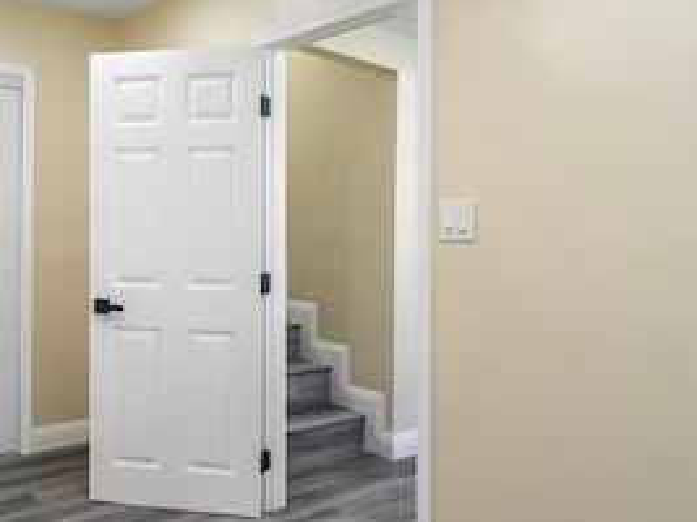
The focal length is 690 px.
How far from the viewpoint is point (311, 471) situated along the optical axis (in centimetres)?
366

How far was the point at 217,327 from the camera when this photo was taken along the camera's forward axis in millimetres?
2967

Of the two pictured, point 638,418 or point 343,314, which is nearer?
point 638,418

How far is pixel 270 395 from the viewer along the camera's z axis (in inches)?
119

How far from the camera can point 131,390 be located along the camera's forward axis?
3.02m

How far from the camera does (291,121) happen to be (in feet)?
15.0

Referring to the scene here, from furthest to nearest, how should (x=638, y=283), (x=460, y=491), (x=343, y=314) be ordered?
(x=343, y=314), (x=460, y=491), (x=638, y=283)

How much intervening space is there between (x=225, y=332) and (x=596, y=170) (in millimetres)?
1614

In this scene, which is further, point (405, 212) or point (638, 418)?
point (405, 212)

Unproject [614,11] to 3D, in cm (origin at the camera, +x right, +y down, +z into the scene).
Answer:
(69, -69, 201)

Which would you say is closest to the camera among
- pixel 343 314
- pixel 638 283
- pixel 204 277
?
pixel 638 283

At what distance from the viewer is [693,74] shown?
190cm

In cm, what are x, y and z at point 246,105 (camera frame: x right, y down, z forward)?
(-46, -68, 293)

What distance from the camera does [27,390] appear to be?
3.52 meters

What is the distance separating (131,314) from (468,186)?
158 centimetres

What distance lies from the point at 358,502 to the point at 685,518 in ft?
5.33

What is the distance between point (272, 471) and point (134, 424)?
650 millimetres

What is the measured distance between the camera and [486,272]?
2295 mm

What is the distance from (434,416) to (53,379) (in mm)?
2255

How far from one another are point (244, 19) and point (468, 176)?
1.41m

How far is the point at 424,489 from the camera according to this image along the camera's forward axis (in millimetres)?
2497

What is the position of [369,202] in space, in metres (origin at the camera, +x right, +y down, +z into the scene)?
(0.08, -0.36, 4.16)

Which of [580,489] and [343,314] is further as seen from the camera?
[343,314]
